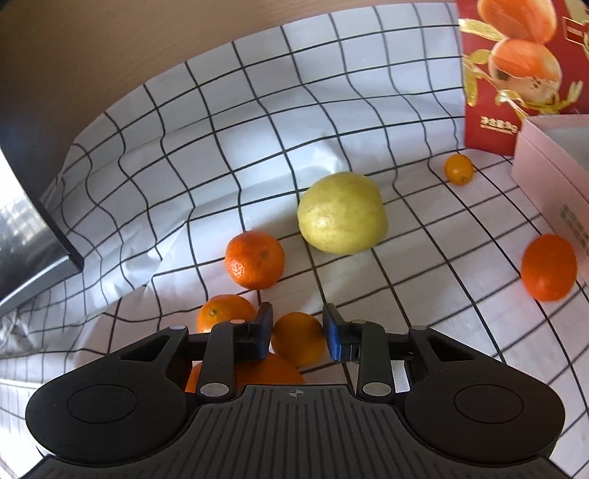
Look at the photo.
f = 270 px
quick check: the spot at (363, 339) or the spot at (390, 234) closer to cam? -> the spot at (363, 339)
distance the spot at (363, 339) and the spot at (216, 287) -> around 0.167 metres
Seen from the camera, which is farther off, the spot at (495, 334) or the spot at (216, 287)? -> the spot at (216, 287)
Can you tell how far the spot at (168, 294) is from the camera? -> around 0.225 metres
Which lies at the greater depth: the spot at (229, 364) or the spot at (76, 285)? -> the spot at (76, 285)
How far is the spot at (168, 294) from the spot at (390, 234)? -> around 0.198 metres
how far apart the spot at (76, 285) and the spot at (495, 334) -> around 0.427 metres
